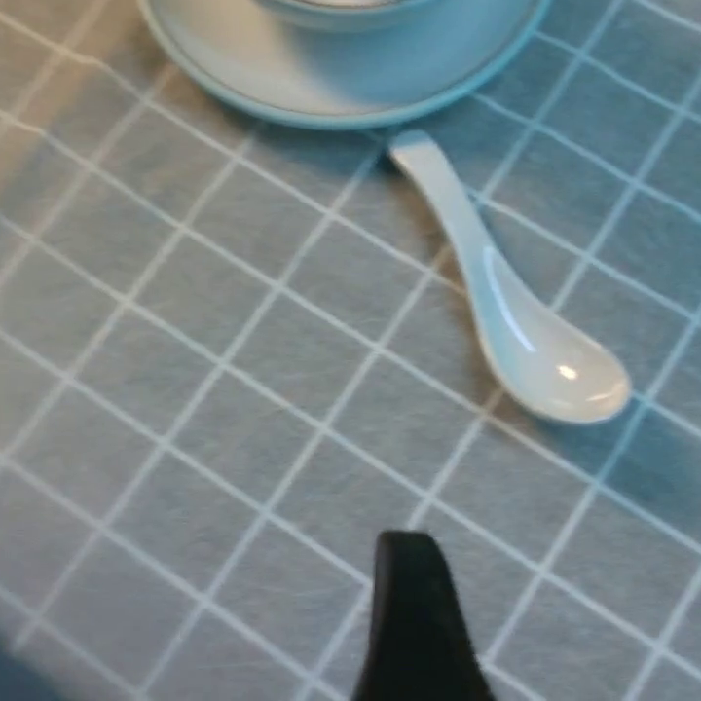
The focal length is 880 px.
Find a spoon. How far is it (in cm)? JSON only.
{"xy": [560, 373], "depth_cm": 33.0}
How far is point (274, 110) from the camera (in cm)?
35.9
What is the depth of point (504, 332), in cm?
34.3
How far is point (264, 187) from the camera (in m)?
0.372
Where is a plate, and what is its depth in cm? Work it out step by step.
Location: (309, 79)
Opposite edges: (178, 64), (505, 64)
Span in pixels = 505 - 178 = 327 px
Actual span ≈ 13.4 cm
Distance from the camera = focal length * actual span / span in pixels = 880 * 13.4 / 327 = 36.1 cm
